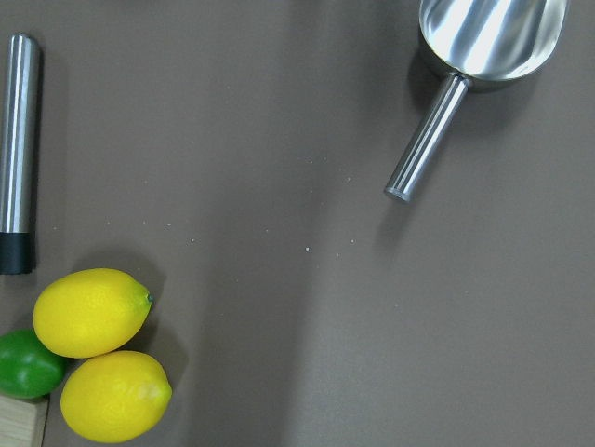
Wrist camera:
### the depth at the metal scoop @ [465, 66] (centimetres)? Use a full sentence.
The estimated depth of the metal scoop @ [465, 66] from the camera is 30.3 cm.

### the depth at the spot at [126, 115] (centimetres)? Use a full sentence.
The estimated depth of the spot at [126, 115] from the camera is 37.2 cm.

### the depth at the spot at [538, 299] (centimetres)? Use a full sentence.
The estimated depth of the spot at [538, 299] from the camera is 32.9 cm.

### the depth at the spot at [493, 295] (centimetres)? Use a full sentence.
The estimated depth of the spot at [493, 295] from the camera is 33.3 cm.

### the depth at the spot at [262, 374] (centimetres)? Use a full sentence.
The estimated depth of the spot at [262, 374] from the camera is 35.5 cm.

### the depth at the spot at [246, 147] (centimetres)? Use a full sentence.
The estimated depth of the spot at [246, 147] from the camera is 35.8 cm.

